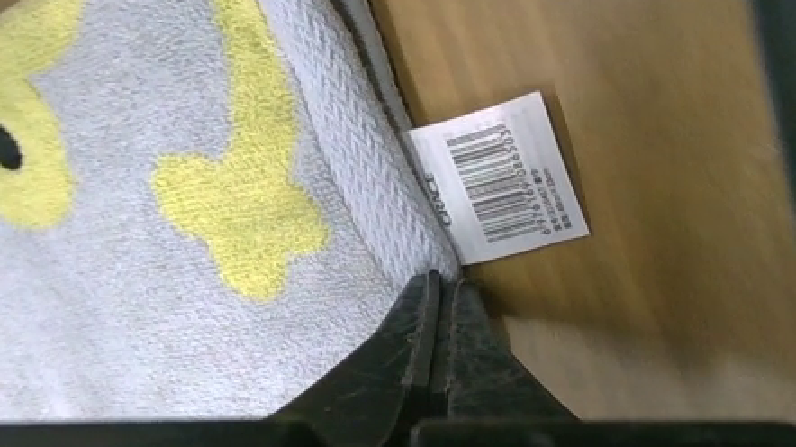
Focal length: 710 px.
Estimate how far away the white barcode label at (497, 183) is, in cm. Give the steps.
Real span: about 2.9 cm
Opposite edges: (474, 115), (521, 251)
Apparent span = sqrt((521 - 474)^2 + (251 - 115)^2) = 144 px
Distance from the camera = focal length * real span / apparent span = 710 * 2.9 / 144 = 14.3 cm
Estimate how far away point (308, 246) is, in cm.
15.7
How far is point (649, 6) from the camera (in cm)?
11.9
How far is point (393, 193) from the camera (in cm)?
14.2
